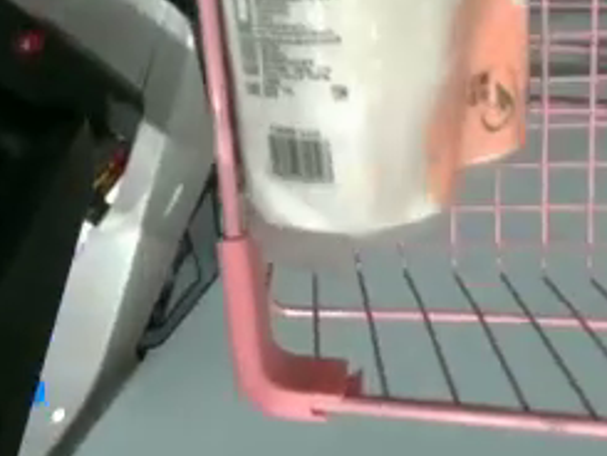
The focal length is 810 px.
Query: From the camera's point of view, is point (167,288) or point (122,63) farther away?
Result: point (167,288)
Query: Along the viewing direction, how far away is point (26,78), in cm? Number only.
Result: 81.7
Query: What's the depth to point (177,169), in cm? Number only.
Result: 82.6
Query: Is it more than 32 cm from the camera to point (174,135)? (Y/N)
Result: Y
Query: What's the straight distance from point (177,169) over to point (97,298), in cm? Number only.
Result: 15.9
